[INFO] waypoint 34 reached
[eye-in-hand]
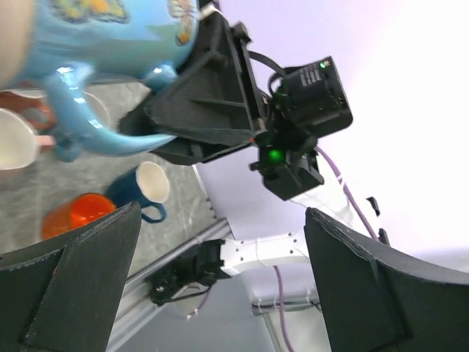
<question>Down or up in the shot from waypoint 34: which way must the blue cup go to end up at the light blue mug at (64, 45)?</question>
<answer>Up.</answer>
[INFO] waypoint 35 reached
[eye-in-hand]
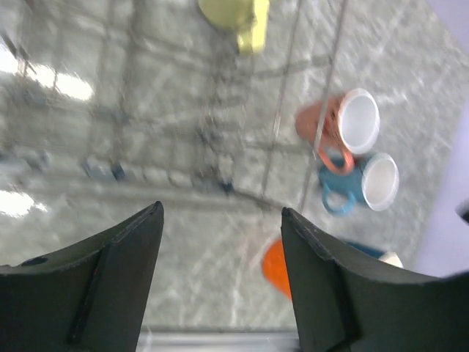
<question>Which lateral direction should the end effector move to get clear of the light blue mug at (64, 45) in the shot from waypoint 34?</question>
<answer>Right.</answer>
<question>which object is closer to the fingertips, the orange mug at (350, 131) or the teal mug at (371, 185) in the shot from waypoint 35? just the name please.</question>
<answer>The orange mug.</answer>
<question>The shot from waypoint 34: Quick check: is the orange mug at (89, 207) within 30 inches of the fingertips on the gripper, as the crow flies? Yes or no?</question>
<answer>Yes.</answer>
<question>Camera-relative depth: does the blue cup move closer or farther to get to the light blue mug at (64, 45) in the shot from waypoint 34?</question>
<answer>Closer.</answer>
